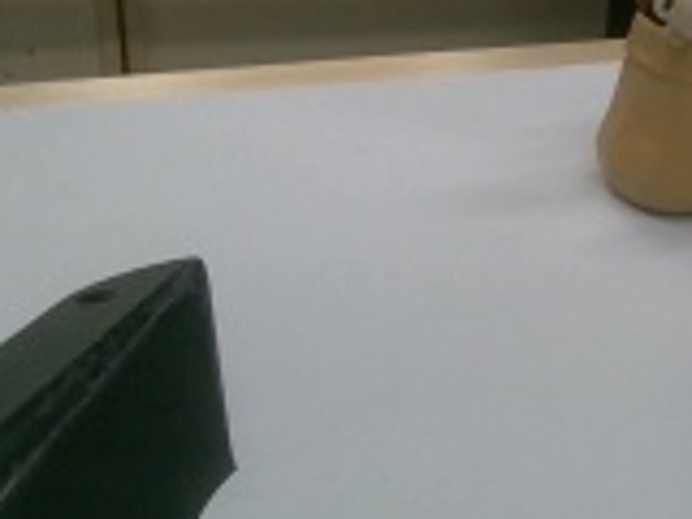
Input: What distance separates pixel (352, 426) from the camera? Tell me briefly.
Output: Close to 26.4 centimetres.
Input: Is distance camera to pixel (356, 313) smaller than 70 centimetres? True or false?
Output: True.
Input: depth check: pixel (590, 10) beyond pixel (270, 322)? True or false?
Output: True.
Input: please estimate depth for pixel (136, 71)
Tell me briefly.
Output: About 161.7 centimetres.
Input: Pixel (84, 131) vs pixel (80, 240): is the first one nearer the camera? True or false?
Output: False.
